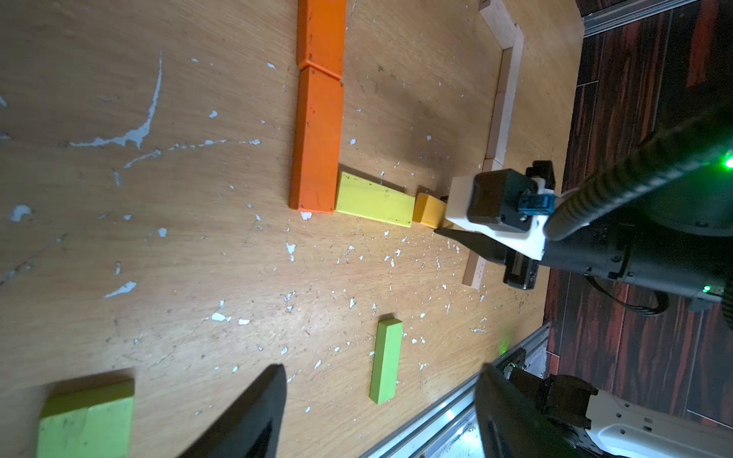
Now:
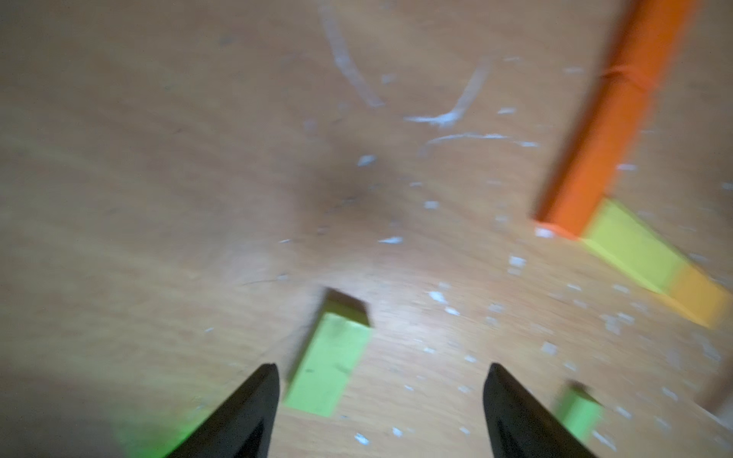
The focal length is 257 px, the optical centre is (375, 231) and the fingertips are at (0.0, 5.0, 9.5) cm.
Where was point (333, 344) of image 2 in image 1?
[77, 444]
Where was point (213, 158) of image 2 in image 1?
out of view
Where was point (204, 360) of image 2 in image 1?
out of view
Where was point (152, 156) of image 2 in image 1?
out of view
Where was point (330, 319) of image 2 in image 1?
[50, 424]
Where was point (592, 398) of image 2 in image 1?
[396, 319]
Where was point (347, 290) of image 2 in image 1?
[85, 370]
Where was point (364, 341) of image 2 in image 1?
[131, 413]
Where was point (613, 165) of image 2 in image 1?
[336, 144]
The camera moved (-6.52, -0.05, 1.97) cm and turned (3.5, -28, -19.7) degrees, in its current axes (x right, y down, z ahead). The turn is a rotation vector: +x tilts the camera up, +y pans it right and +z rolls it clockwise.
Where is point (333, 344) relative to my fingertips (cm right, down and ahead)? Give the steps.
Same point in image 1: (77, 444)
Lens distortion: small
Corrected for the turn = (77, 444) rotated by (-3.5, 28, 19.7) degrees = (235, 331)
Disparity in x = 235 - 333 = -98 px
Pixels from centre = 235 - 375 = -140 px
Depth = (focal length · move right - pixels from centre · move ahead) / disparity = (257 · (-6.52) - (-140) · 1.97) / (-98) = (-1675.64 - (-275.8)) / (-98) = -1399.84 / (-98) = 14.3 cm
Right of the camera ≈ -2.4 cm
Down from the camera ≈ 5.9 cm
From the fingertips = (right, down, depth) - fingertips = (-2.4, 5.9, 14.3) - (0.0, 5.0, 9.5) = (-2.4, 0.9, 4.8) cm
Between the fingers? no
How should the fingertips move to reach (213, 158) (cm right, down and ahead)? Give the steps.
Same point in image 1: out of view, so can't triangulate
Depth by eye ≈ 12.8 cm
Right of the camera ≈ -8.1 cm
Down from the camera ≈ -3.4 cm
From the fingertips = (right, down, depth) - fingertips = (-8.1, -3.4, 12.8) - (0.0, 5.0, 9.5) = (-8.1, -8.4, 3.3) cm
Between the fingers? no
